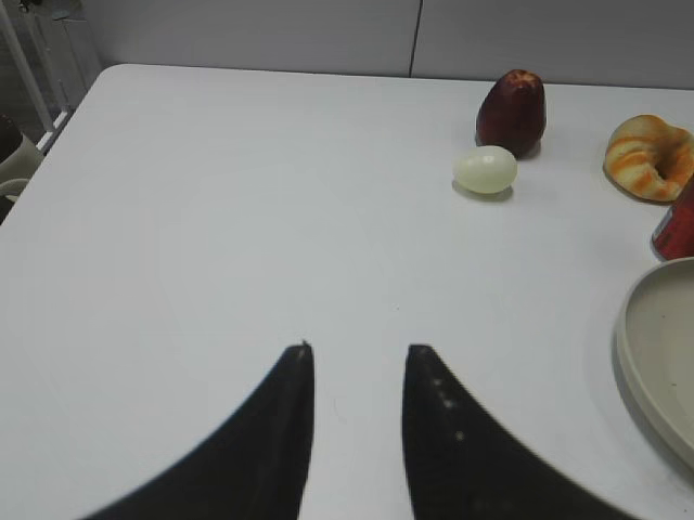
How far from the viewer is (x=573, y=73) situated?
67.8cm

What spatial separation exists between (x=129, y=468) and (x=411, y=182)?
1.100 ft

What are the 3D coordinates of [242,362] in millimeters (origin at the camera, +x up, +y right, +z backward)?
(-83, -73, -371)

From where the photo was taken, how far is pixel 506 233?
1.551 ft

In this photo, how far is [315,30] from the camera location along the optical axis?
0.63 metres

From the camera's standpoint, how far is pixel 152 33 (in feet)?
2.08

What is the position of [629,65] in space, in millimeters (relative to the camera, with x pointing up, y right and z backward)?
(219, 350, -668)

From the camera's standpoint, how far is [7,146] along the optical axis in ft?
3.05

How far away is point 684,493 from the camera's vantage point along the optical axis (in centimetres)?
31.8

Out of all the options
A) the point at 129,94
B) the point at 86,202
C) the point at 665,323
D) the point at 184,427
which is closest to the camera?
the point at 184,427

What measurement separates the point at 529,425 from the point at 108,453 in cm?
26.3

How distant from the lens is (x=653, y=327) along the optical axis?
389mm

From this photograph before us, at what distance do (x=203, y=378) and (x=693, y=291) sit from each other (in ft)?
1.21

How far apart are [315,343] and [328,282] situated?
0.206ft

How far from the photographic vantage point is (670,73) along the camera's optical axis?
0.68 m

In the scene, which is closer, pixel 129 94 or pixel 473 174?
pixel 473 174

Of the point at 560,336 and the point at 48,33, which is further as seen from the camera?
the point at 48,33

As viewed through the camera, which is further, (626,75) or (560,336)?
(626,75)

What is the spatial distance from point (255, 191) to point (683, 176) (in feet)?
1.34

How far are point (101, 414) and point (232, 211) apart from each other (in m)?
0.20

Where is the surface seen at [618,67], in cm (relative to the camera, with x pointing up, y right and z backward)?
(21.8, 33.8, -67.1)

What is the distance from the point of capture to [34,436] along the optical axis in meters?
0.33

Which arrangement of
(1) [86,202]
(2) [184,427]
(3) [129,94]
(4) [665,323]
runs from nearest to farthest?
(2) [184,427] < (4) [665,323] < (1) [86,202] < (3) [129,94]
